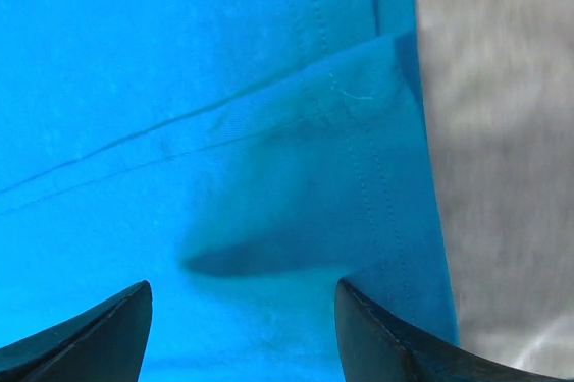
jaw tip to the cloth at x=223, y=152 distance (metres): 0.05
